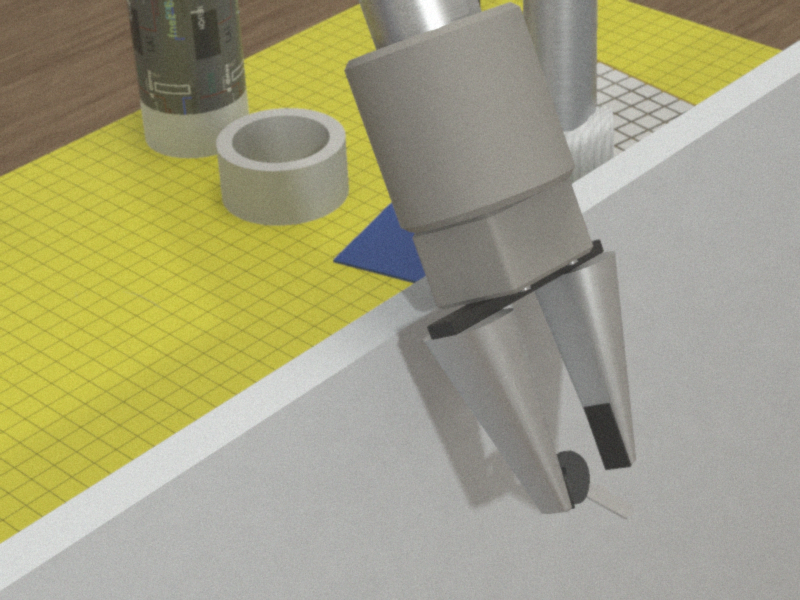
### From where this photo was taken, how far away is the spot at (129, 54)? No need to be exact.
Approximately 11 ft.

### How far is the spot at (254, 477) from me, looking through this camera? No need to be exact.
About 2 ft from the camera.

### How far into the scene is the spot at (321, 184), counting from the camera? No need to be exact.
Depth: 5 ft.

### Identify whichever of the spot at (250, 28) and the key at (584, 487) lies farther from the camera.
Probably the spot at (250, 28).

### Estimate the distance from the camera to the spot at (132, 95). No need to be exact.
It's 11 ft away.

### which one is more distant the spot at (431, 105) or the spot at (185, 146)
It would be the spot at (185, 146).

